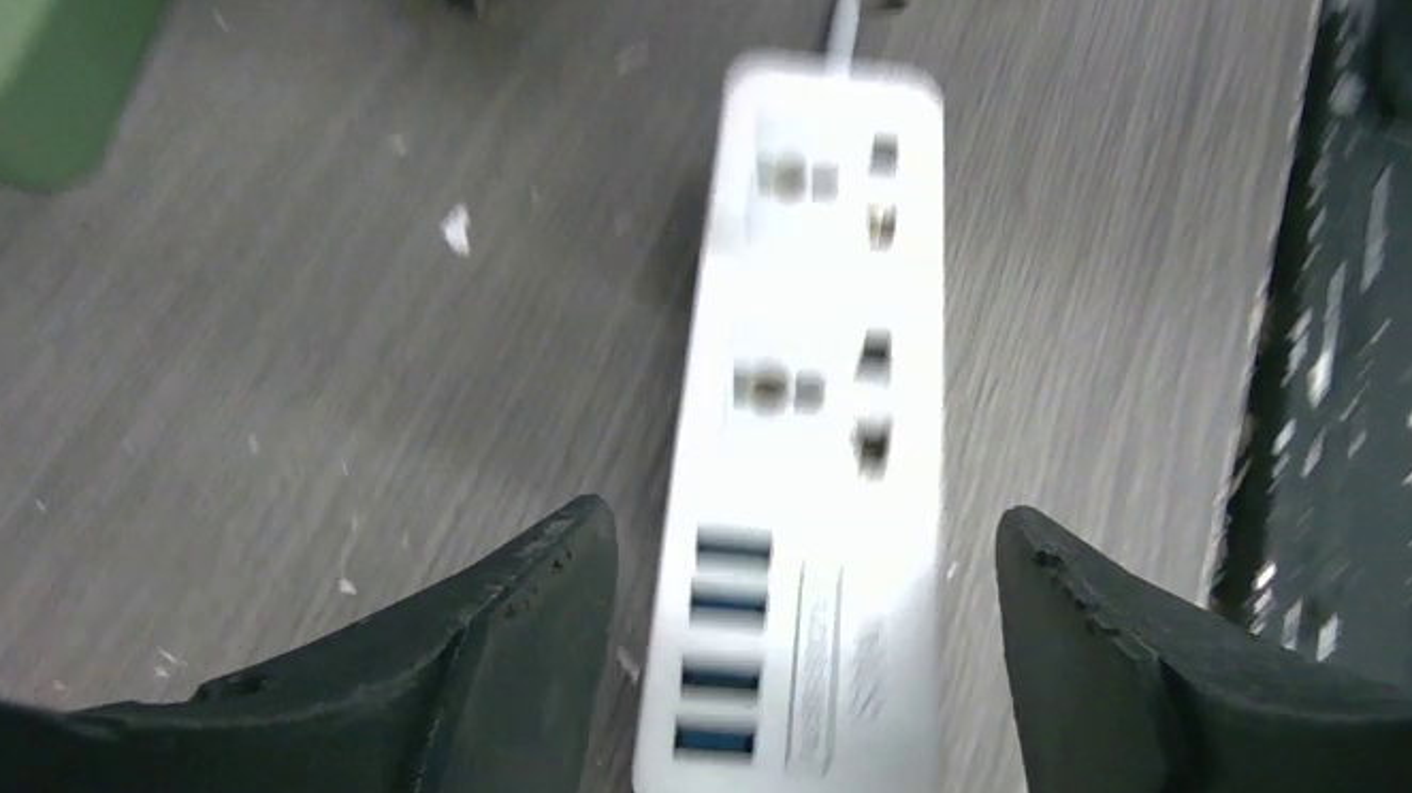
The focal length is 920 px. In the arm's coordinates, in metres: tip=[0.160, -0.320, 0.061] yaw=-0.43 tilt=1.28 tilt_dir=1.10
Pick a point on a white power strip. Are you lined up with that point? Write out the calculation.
White power strip: at (790, 674)
Where the gripper would land if it went straight down: (793, 547)
Gap right in the image ~ -0.001 m
Gap up in the image ~ -0.021 m
Image right, in the arm's axes = (cos(yaw), sin(yaw)) = (cos(-0.43), sin(-0.43)) = (0.909, -0.417)
Image up, in the arm's axes = (-sin(yaw), cos(yaw)) = (0.417, 0.909)
Move = gap right * image right + gap up * image up = -0.001 * (0.909, -0.417) + (-0.021) * (0.417, 0.909) = (-0.010, -0.019) m
Goal = tip + move = (0.160, -0.320) + (-0.010, -0.019) = (0.150, -0.339) m
Length of the move = sqrt((-0.010)**2 + (-0.019)**2) = 0.021 m
Lined up (within 0.02 m)? 0.021 >= 0.02, so no
